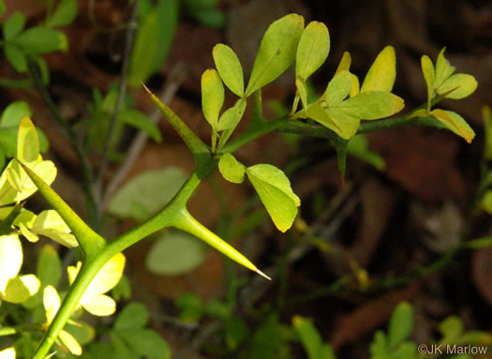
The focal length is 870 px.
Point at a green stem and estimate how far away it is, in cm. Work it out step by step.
Position in the image: (71, 139)
Edge pixels: (30, 60), (96, 223)
Size in pixels = √((96 − 30)² + (223 − 60)²) = 176 px
Real size ≈ 8.2 cm
Distance = focal length × real size / size in pixels = 870 × 8.2 / 176 = 40.5 cm
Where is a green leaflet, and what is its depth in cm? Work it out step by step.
Position in the image: (275, 52)
Edge pixels: (246, 97), (297, 15)
Size in pixels = √((297 − 246)² + (97 − 15)²) = 97 px
Real size ≈ 2.7 cm
Distance = focal length × real size / size in pixels = 870 × 2.7 / 97 = 24.2 cm
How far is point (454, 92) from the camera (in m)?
0.267
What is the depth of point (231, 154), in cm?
24.7
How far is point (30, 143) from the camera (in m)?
0.256
